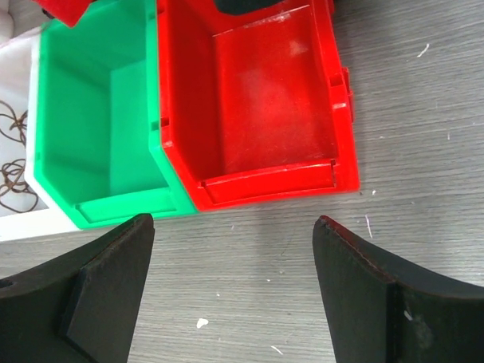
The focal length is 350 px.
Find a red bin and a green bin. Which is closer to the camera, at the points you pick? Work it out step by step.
Red bin: at (259, 109), depth ≈ 29.3 cm
Green bin: at (104, 171), depth ≈ 33.5 cm
Compare the depths: 29.3 < 33.5
Answer: red bin
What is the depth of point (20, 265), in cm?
37.2
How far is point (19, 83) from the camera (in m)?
0.375
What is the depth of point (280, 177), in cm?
23.2
